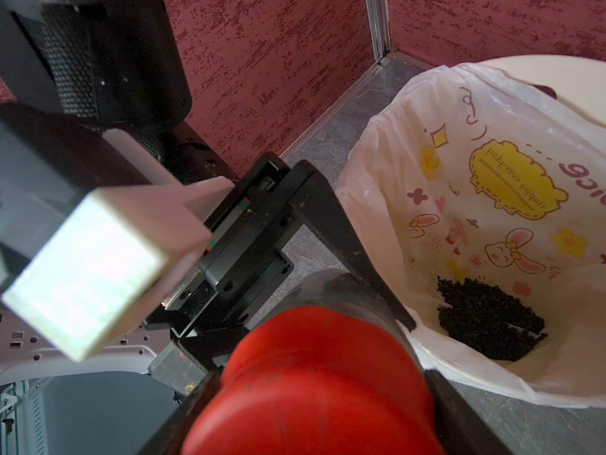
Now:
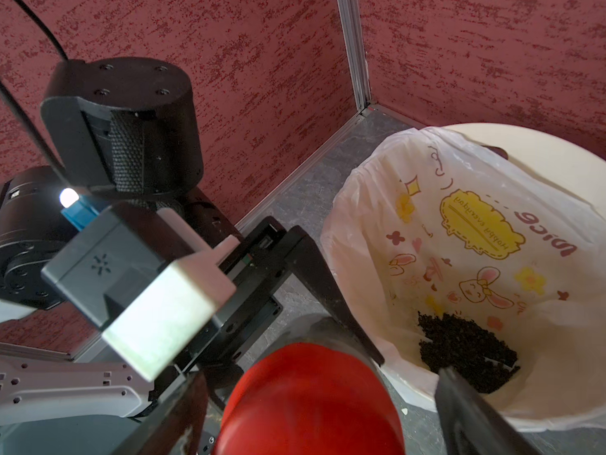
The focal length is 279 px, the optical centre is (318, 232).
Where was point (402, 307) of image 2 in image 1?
[420, 271]
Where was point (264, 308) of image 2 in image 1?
[272, 265]
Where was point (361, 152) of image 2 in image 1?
[378, 106]
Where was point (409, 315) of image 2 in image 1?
[427, 279]
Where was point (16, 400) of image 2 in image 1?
[36, 357]
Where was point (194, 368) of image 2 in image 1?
[192, 333]
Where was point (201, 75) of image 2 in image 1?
[202, 20]
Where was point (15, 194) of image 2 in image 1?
moved
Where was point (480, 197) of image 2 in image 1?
[518, 148]
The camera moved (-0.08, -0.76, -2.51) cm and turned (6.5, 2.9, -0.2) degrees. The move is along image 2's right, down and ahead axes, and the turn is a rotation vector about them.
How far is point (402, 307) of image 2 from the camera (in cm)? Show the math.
In image 1: (420, 271)
Lens distortion: small
With the camera's turn undone = (420, 271) rotated by (-6.5, -2.9, 0.2) degrees = (406, 303)
Shift in x = 406 - 402 = 4 px, too small to triangulate
Estimated depth ≈ 44.9 cm
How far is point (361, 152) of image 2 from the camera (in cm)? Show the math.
In image 1: (378, 106)
Lens distortion: small, but non-square pixels can throw off triangulation
Estimated depth ≈ 74.0 cm
